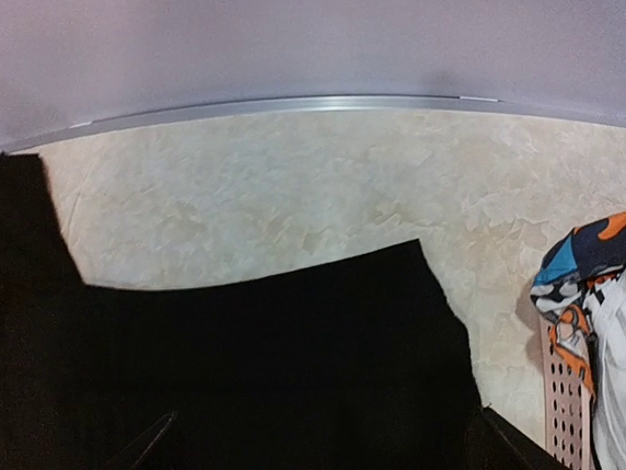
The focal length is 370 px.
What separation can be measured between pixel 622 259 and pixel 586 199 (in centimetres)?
15.8

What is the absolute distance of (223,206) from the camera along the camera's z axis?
1.155ft

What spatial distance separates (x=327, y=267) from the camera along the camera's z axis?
31.5 cm

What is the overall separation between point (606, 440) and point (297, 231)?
0.300m

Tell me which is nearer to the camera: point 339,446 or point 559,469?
point 559,469

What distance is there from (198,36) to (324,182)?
0.612ft

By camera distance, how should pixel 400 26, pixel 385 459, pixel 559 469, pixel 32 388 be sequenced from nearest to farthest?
pixel 559 469 → pixel 385 459 → pixel 400 26 → pixel 32 388

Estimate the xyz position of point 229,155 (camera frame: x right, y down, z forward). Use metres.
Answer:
(-0.086, -0.082, 0.371)

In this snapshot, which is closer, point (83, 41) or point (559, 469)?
point (559, 469)

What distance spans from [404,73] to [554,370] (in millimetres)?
300

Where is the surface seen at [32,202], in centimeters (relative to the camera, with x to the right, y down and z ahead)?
(-35.6, -4.4, 38.0)

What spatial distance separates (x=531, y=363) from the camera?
26.0 centimetres

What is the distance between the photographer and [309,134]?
1.191 ft

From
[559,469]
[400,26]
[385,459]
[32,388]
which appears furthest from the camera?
[32,388]

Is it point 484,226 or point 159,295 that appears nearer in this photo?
point 484,226

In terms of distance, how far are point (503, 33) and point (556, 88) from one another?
0.100 m

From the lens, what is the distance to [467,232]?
305mm

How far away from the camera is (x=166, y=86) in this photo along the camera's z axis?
1.242ft

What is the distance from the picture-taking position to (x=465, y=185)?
319mm

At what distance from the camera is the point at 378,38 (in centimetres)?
30.0

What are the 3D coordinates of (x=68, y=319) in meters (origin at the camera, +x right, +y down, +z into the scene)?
(-0.265, 0.089, 0.337)

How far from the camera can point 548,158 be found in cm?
31.4

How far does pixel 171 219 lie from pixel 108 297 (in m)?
0.104
